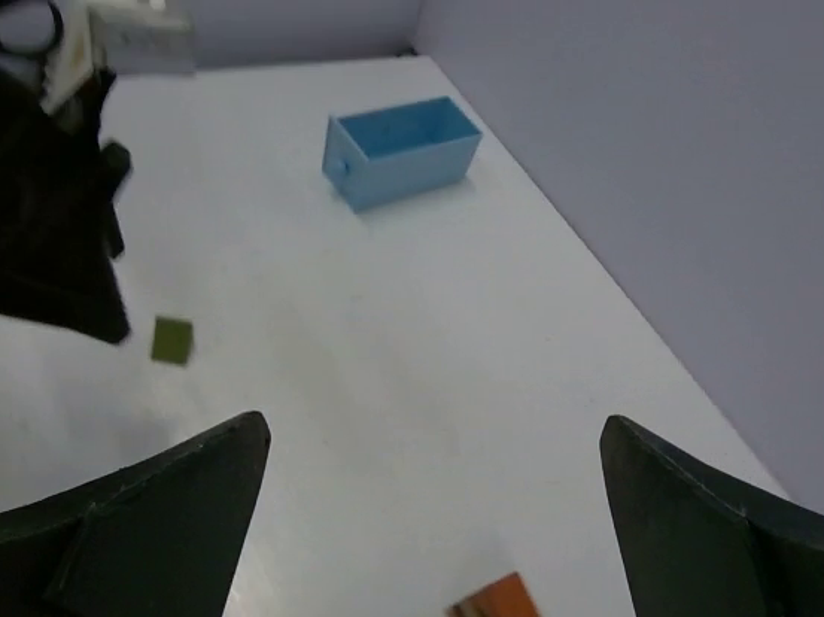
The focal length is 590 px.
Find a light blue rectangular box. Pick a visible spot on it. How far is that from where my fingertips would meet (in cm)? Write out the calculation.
Where the fingertips would meet: at (431, 428), depth ≈ 14.9 cm
Light blue rectangular box: at (389, 160), depth ≈ 60.4 cm
Forward = object depth − fingertip depth = 60.4 − 14.9 = 45.5 cm
Right of the fingertips ≈ -6.1 cm
Down from the fingertips ≈ -21.9 cm
Distance = √(forward² + right² + down²) = √(45.5² + (-6.1)² + (-21.9)²) = 50.9 cm
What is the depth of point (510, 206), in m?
0.726
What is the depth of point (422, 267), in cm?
63.1
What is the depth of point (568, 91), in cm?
69.6
